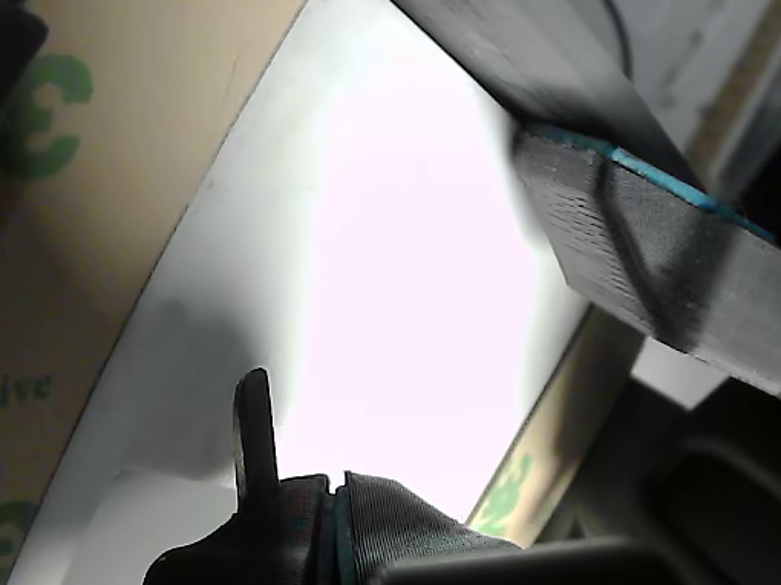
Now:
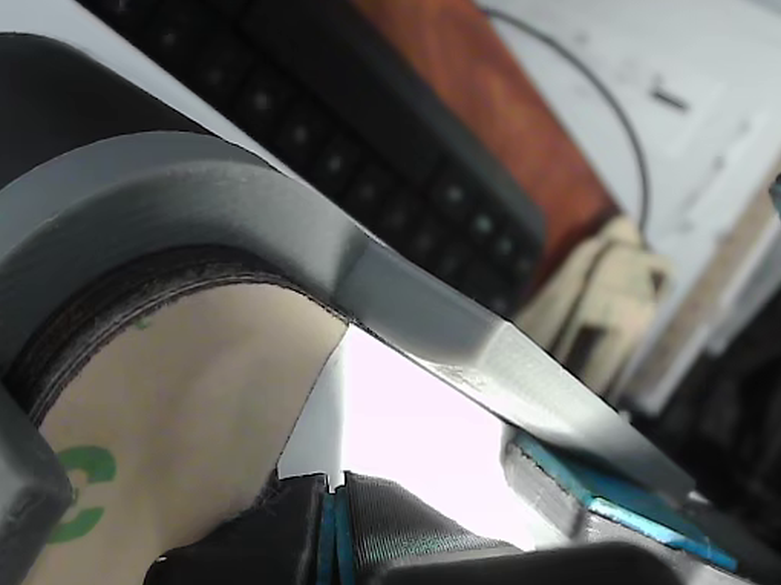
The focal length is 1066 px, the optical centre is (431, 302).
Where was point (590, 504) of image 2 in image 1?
[611, 154]
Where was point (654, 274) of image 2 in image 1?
hidden
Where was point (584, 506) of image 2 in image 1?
[605, 157]
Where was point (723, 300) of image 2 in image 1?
[713, 172]
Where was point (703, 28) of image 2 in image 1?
out of view
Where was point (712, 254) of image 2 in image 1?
[698, 127]
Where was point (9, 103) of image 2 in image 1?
out of view
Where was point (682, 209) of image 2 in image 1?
[663, 84]
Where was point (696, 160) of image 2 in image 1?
[673, 36]
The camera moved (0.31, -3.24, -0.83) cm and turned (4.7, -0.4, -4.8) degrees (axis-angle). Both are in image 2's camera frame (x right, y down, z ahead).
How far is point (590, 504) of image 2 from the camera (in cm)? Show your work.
Match in image 1: (611, 154)
Lens distortion: small
With the camera's turn undone = (611, 154) rotated by (-4.7, 0.4, 4.8) degrees = (625, 258)
Parallax in y = 258 - 504 = -246 px
Pixels from centre = 258 - 302 = -44 px
Depth = (focal length · move down - pixels from centre · move ahead) / parallax = (1066 · (-3.24) - (-44) · (-0.83)) / (-246) = (-3453.84 - 36.52) / (-246) = -3490.36 / (-246) = 14.2 cm
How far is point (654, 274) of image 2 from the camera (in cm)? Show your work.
Match in image 1: hidden, so can't triangulate
Depth by eye ≈ 93.3 cm
